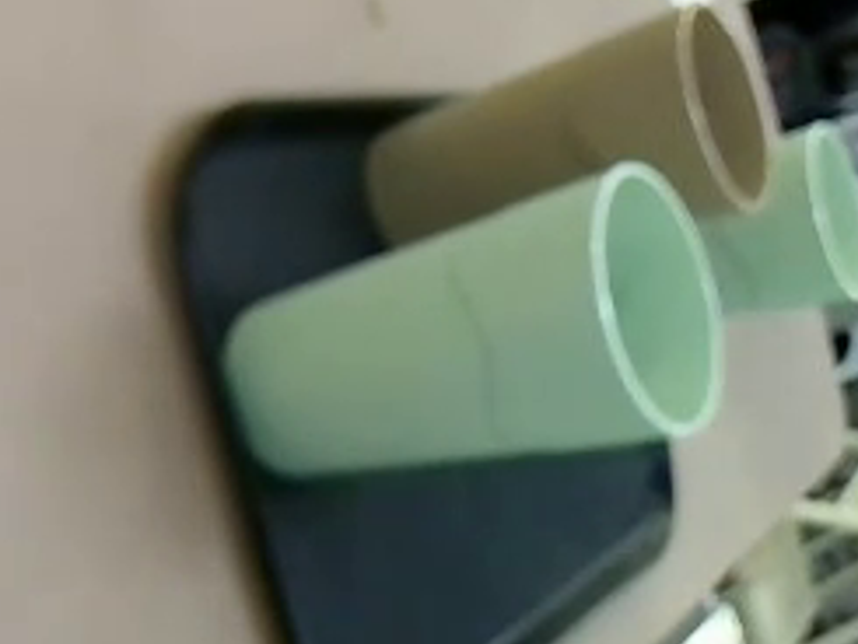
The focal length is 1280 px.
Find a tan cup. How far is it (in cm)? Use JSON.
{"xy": [670, 99], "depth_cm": 46.7}
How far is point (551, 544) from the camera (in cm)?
61.9
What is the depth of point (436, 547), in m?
0.54
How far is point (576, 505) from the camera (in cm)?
64.8
